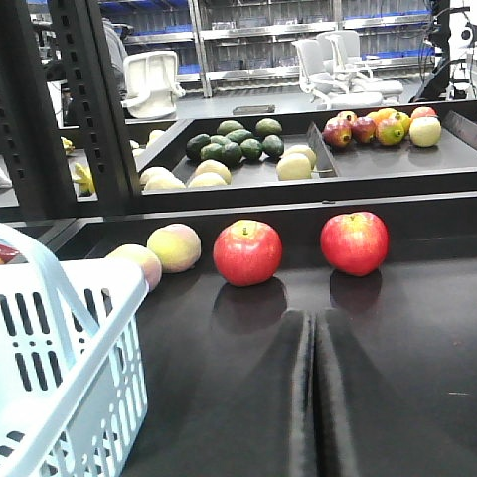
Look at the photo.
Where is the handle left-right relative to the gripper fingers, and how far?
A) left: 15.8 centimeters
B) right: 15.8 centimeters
A) left: 15.8 centimeters
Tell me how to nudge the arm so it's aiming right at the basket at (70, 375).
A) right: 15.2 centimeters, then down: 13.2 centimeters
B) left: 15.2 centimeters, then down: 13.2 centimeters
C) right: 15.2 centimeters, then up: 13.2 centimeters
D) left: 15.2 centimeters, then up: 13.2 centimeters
B) left: 15.2 centimeters, then down: 13.2 centimeters
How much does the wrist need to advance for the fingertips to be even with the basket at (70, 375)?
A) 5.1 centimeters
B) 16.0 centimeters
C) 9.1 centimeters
B) 16.0 centimeters
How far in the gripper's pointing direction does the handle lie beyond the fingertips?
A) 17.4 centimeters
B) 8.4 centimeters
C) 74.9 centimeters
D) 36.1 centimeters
A) 17.4 centimeters
